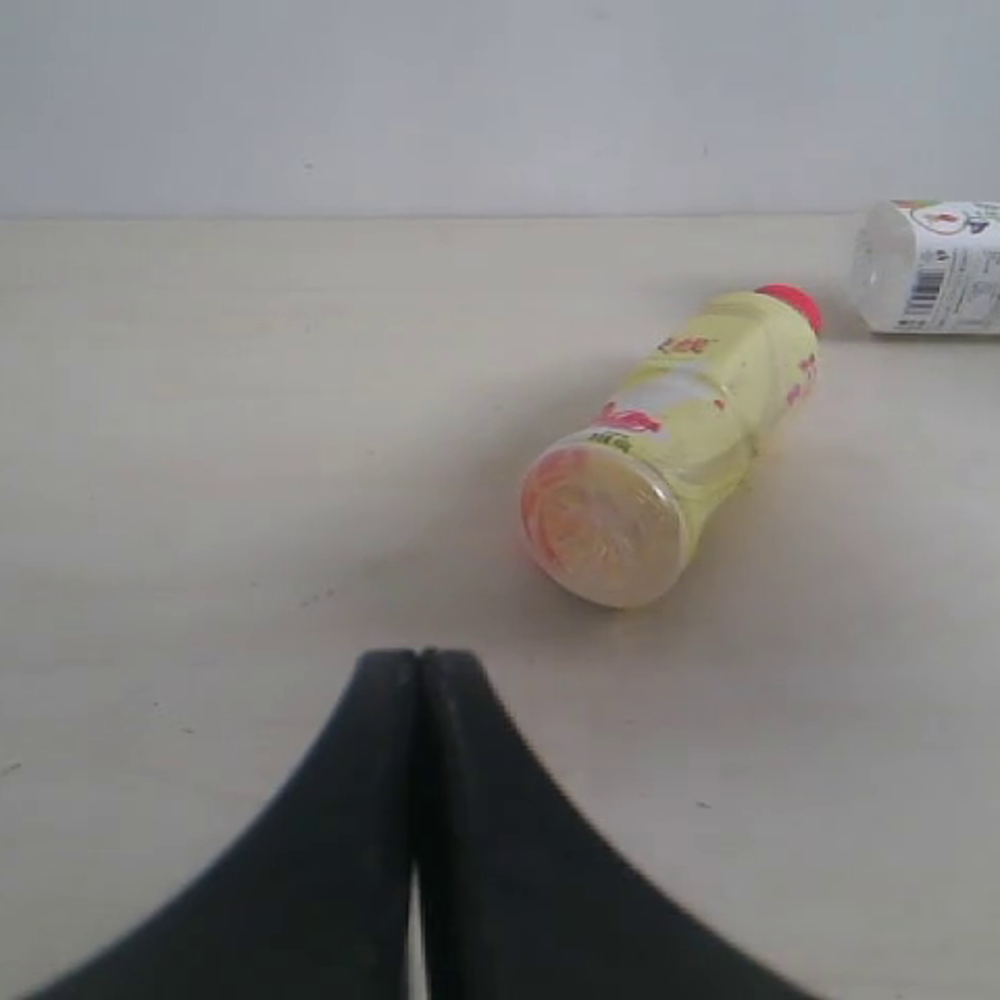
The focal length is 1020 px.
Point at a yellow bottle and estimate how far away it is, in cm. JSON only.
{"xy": [621, 494], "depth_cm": 32.5}
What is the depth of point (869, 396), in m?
0.497
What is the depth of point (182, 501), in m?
0.419
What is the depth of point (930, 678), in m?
0.349
